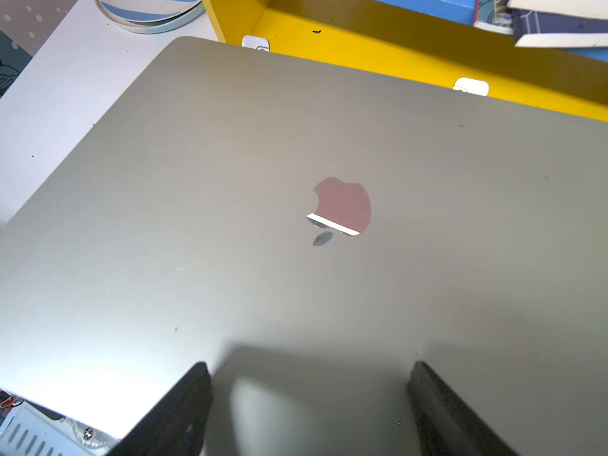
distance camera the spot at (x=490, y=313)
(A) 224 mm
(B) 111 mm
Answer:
B
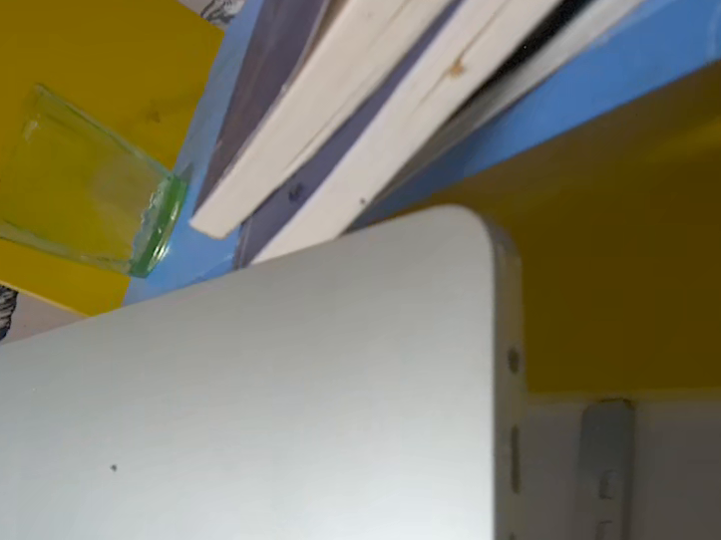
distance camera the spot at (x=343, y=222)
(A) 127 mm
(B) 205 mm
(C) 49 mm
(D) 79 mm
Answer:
A
